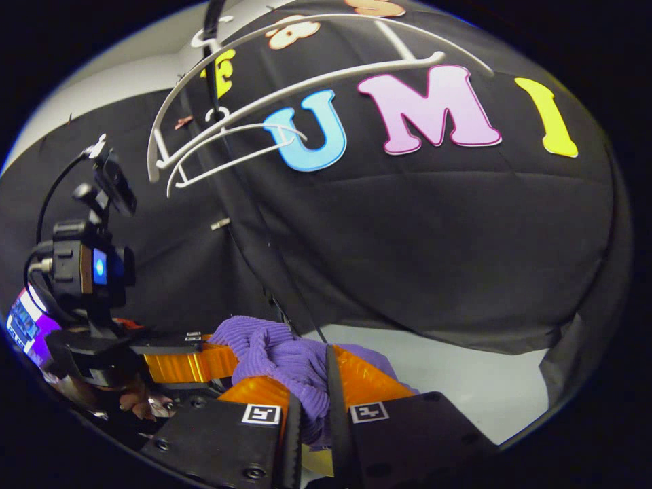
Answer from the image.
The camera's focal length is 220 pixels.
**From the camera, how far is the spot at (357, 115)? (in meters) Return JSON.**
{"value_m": 0.528}

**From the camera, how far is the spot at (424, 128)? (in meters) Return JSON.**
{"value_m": 0.456}

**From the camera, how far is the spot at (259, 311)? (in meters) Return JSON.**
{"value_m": 1.148}

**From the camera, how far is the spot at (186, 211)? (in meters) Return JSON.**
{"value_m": 0.904}

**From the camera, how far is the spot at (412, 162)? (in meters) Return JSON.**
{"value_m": 0.534}

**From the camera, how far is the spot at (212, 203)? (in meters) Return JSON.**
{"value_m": 0.969}

